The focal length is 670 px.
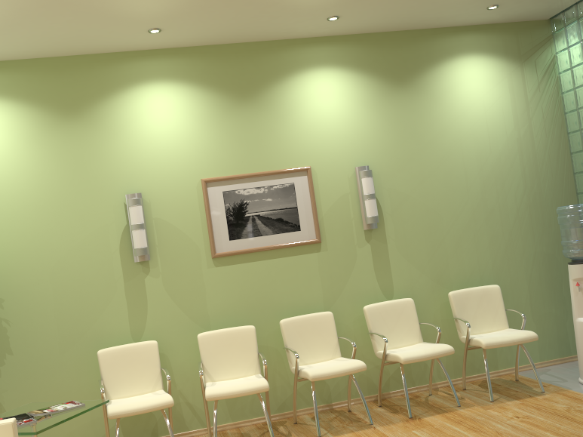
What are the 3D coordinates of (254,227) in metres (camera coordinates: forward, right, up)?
(5.90, -0.33, -0.08)

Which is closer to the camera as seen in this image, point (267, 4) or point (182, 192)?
point (267, 4)

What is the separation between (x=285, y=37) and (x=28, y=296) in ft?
10.3

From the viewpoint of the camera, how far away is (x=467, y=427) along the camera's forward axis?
195 inches

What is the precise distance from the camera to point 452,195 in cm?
637

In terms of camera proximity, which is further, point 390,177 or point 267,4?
point 390,177

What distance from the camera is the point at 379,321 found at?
5.91 m

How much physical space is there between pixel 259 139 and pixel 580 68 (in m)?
3.11

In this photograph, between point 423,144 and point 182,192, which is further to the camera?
point 423,144

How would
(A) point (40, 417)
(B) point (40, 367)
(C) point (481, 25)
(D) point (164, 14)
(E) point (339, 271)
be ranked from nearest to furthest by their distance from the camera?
(A) point (40, 417) < (D) point (164, 14) < (B) point (40, 367) < (E) point (339, 271) < (C) point (481, 25)

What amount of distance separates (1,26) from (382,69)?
3298mm

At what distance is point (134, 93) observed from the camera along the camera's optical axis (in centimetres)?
573

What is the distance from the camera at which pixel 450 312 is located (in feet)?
20.7

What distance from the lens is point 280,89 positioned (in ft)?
19.8

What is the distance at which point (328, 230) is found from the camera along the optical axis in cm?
606

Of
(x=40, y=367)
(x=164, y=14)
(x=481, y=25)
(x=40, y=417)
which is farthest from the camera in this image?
(x=481, y=25)

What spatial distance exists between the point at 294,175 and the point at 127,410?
247 cm

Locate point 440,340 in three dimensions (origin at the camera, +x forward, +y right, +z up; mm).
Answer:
(6255, 1380, -1130)

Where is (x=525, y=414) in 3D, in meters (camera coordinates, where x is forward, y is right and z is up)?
(5.08, 1.76, -1.48)

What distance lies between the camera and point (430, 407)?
5.59m

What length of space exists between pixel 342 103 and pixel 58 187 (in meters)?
2.62

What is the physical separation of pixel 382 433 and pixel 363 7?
11.1 feet

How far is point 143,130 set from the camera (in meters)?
5.73
